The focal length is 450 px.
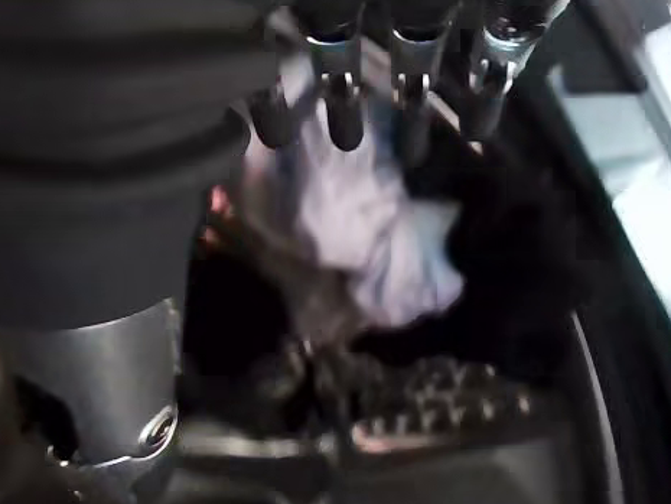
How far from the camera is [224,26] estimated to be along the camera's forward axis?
0.06 m

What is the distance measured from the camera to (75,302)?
0.07 metres

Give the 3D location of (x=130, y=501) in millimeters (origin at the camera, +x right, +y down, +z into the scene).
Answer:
(-43, 52, 95)

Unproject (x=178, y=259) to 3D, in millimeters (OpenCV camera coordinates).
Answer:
(-25, 1, 73)

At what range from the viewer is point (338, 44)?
12.1 centimetres

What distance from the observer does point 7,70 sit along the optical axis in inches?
1.76

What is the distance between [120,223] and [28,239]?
0.01m

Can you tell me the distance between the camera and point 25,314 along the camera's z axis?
0.07 meters

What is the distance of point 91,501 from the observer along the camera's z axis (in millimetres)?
95

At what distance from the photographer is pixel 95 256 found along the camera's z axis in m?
0.06

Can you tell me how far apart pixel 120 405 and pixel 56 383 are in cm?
1.1

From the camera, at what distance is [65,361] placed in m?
0.07

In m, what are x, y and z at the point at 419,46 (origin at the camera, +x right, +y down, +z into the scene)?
(0.023, -0.056, 0.126)

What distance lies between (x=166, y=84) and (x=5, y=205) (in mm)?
23

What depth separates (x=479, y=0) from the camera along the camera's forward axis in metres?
0.09

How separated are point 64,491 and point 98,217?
0.560 feet

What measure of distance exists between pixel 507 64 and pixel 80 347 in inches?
4.50

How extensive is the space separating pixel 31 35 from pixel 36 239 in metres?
0.03
